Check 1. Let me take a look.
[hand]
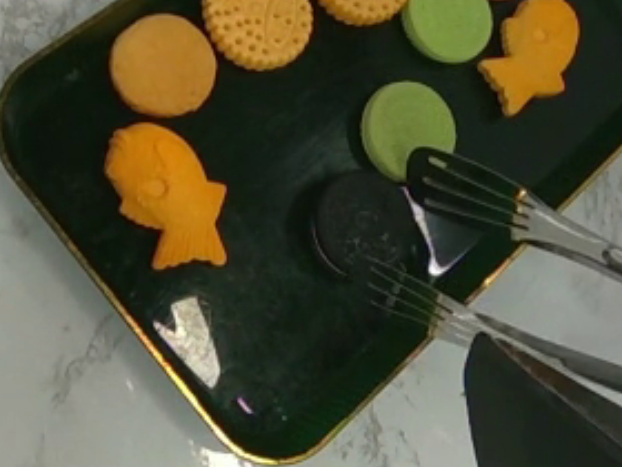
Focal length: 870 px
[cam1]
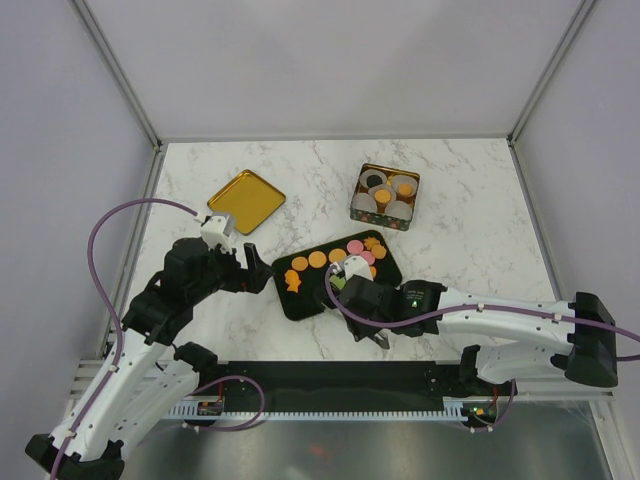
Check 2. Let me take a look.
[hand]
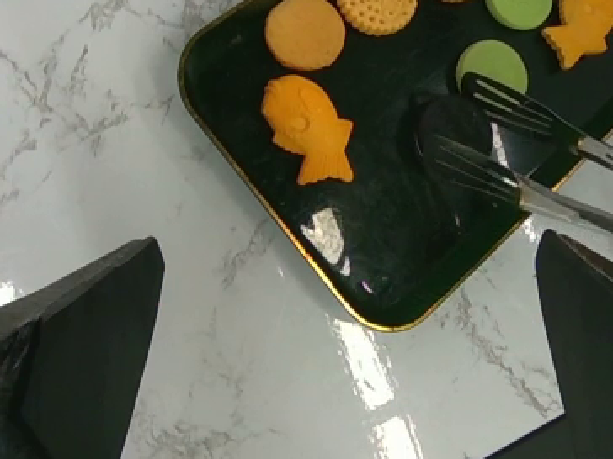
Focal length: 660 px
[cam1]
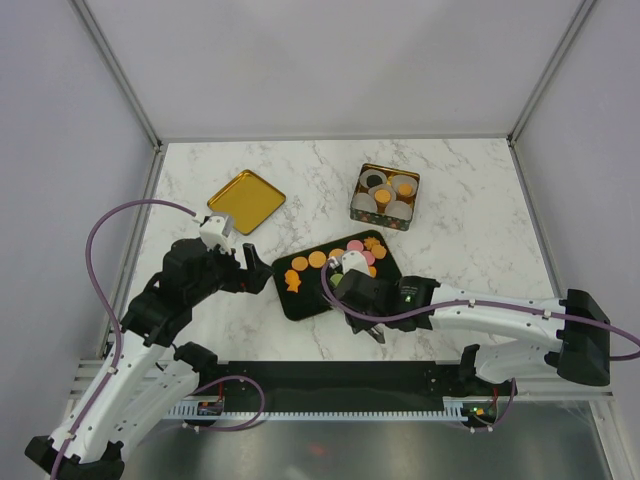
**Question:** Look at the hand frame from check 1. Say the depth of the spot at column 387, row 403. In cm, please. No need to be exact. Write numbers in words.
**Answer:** thirty-seven centimetres

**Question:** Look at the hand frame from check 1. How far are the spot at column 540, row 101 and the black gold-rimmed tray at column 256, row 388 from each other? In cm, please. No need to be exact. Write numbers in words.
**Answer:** twenty centimetres

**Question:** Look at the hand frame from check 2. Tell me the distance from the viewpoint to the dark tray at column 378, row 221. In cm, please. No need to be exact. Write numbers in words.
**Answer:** thirty-five centimetres

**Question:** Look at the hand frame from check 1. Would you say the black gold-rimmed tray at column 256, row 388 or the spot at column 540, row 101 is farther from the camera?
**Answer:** the spot at column 540, row 101

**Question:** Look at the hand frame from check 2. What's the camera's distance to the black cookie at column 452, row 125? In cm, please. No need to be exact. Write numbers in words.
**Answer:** thirty-seven centimetres

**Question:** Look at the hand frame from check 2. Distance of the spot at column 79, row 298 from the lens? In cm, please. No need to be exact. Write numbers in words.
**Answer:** eleven centimetres

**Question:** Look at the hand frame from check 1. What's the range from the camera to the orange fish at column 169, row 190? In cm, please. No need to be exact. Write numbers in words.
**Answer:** thirty-three centimetres

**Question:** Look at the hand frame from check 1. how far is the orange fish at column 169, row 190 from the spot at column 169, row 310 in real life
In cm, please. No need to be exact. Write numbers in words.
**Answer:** five centimetres

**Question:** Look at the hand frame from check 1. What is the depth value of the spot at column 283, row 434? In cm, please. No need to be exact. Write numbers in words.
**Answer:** thirty-five centimetres

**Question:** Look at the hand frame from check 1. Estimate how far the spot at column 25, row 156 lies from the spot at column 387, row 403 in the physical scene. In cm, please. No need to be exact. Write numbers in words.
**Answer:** eighteen centimetres

